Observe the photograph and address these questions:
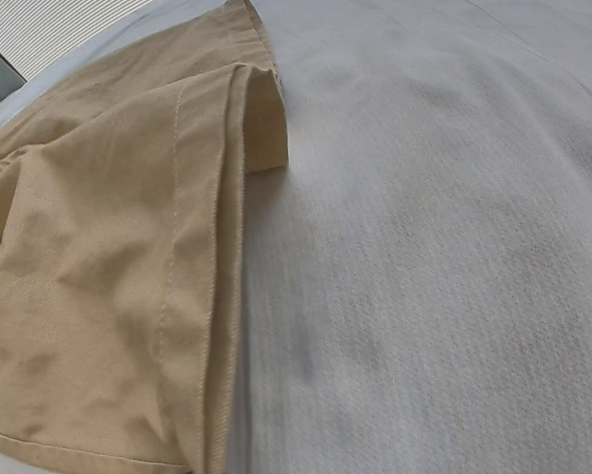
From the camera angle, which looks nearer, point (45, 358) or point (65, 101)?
point (45, 358)

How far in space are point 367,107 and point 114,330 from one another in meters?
0.169

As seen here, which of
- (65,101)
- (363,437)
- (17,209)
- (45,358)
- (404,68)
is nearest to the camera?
(363,437)

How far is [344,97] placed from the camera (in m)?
0.178

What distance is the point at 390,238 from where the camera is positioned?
122 mm

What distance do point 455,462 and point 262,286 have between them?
3.53 inches

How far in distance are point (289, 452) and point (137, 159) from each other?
0.139 meters

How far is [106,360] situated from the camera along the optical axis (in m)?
0.105

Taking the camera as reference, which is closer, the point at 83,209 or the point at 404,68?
the point at 83,209

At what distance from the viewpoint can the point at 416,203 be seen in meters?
0.129

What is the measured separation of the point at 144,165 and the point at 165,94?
36 mm

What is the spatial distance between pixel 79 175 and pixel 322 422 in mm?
170

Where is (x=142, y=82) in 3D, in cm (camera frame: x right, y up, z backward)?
(-12.5, 14.5, -24.3)

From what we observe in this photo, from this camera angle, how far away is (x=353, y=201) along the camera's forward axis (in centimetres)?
13.6

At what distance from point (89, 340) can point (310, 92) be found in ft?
0.609

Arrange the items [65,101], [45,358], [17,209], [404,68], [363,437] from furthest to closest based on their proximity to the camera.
[65,101], [404,68], [17,209], [45,358], [363,437]

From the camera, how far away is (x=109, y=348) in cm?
10.8

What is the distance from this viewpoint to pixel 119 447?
0.082 metres

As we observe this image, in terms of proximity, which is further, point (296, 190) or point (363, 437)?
point (296, 190)

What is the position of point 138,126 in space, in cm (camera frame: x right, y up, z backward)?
(-7.1, 5.7, -13.3)

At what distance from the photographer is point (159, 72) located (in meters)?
0.246

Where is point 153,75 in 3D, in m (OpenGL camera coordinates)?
(-0.115, 0.152, -0.247)

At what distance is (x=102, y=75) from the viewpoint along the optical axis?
0.258 metres
